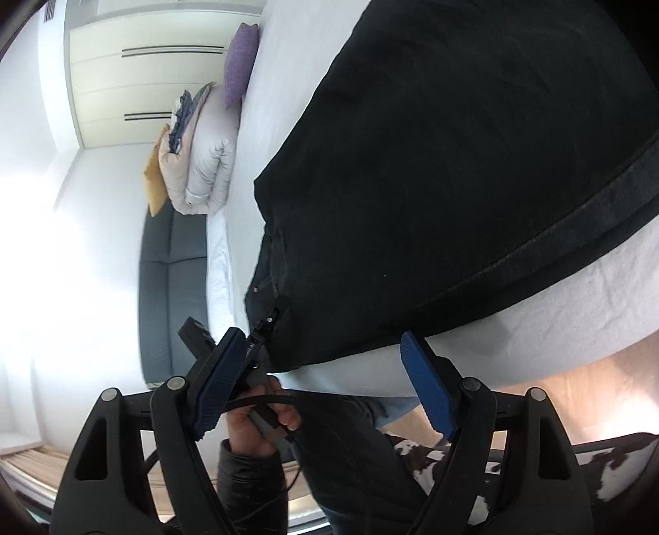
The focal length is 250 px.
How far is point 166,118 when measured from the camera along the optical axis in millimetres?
2047

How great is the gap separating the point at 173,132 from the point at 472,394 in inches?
56.57

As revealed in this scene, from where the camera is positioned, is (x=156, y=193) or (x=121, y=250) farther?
(x=121, y=250)

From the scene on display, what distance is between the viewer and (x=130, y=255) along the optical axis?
1743 mm

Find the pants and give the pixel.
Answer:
[453, 163]

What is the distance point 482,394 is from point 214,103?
4.842ft

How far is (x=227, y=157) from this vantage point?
0.98 metres

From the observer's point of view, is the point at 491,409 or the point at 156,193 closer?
the point at 491,409

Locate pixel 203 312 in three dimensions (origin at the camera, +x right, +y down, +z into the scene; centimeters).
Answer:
(-87.7, 31.9, 165.8)

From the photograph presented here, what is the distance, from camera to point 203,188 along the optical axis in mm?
1111

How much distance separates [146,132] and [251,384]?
3210 millimetres

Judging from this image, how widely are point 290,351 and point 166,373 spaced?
5.480 ft

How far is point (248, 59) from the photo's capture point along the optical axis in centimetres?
72.6

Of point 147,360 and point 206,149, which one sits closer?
point 206,149

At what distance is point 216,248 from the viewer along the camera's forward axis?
1.44 m

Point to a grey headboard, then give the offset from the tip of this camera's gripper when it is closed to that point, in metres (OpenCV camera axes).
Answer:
[173,279], offset (-1.155, 0.054, 1.550)

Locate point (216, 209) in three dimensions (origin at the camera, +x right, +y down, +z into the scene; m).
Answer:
(-0.613, -0.326, 1.306)

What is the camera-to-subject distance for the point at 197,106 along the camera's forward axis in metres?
1.02

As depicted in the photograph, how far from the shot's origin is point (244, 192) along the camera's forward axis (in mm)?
757
